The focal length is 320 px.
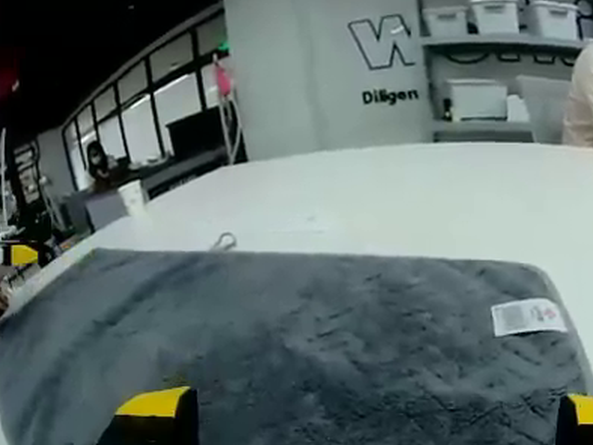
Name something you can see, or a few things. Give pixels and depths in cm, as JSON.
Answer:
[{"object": "white label", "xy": [529, 316], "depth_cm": 15.9}]

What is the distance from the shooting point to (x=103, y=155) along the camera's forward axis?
2983 millimetres

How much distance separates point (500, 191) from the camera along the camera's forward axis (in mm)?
384

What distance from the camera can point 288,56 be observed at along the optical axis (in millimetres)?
2494

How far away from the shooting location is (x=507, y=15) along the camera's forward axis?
1242 mm

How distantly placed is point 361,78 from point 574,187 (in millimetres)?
2359

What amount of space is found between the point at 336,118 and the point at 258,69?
2.792ft

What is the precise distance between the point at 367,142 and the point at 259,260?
2.453 m

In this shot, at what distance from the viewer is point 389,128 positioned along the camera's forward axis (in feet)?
8.124

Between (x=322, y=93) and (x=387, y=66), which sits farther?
(x=322, y=93)

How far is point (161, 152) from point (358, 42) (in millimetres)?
3426

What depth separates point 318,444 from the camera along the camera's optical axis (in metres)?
0.128

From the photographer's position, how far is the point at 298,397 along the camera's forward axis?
15.9 centimetres

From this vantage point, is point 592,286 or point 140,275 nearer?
point 592,286

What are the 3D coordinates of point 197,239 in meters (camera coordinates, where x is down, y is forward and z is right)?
(0.023, 0.464, -0.150)

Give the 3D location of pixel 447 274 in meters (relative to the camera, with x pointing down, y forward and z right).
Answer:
(0.041, 0.231, 0.120)

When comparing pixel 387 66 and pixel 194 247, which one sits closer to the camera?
pixel 194 247

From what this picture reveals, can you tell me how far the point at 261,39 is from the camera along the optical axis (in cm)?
251.6
